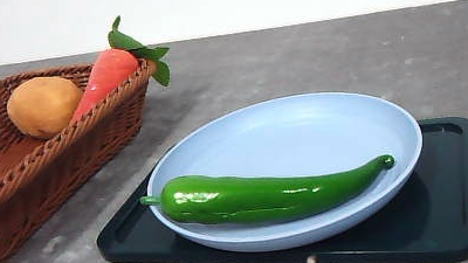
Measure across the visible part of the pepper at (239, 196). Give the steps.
True span ~ 13.9 cm
Edges: (161, 205), (370, 183)
Span in pixels = sqrt((370 - 161)**2 + (205 - 183)**2) = 210 px
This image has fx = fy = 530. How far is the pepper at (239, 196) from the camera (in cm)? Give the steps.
Depth = focal length * true span / span in pixels = 530 * 13.9 / 210 = 35.1 cm
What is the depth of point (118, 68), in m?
0.496
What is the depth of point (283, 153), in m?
0.425
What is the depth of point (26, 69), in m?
0.825
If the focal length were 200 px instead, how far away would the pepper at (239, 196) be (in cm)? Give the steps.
Depth = focal length * true span / span in pixels = 200 * 13.9 / 210 = 13.2 cm
